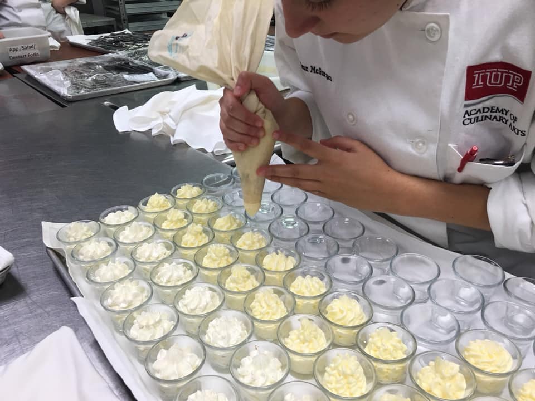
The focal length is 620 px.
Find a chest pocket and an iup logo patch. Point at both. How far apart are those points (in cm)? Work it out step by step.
Chest pocket: at (477, 169), depth ≈ 73.3 cm
Iup logo patch: at (496, 82), depth ≈ 70.0 cm
Offset in the image plane ≈ 9.8 cm
Depth offset = 73.3 − 70.0 = 3.3 cm
Distance = √(offset in the image plane² + depth offset²) = √(9.8² + 3.3²) = 10.3 cm
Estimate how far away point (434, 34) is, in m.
0.701
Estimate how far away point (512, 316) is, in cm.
75.1
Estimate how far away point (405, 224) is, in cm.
88.8
